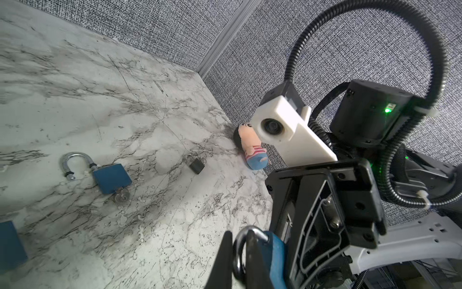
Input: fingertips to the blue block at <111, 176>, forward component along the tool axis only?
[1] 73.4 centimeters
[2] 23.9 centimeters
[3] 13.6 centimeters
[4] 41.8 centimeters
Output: 3
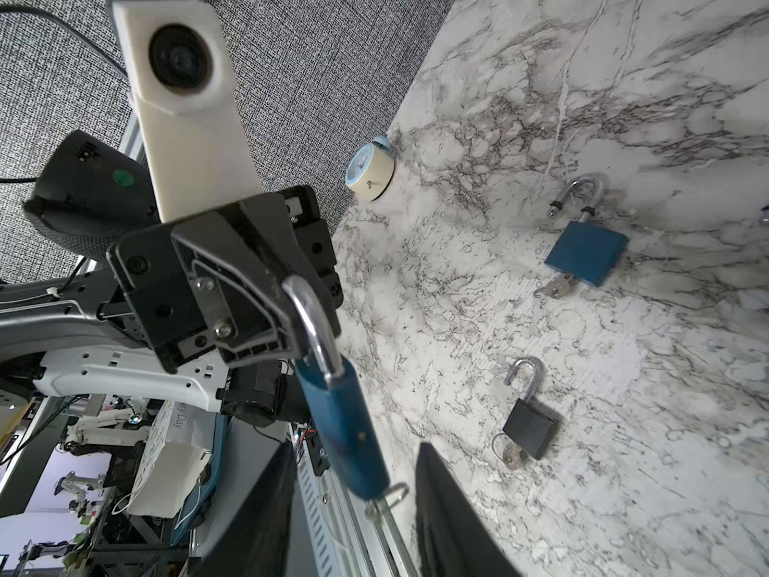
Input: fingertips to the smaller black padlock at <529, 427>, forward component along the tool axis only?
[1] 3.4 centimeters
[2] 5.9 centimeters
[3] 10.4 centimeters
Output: 3
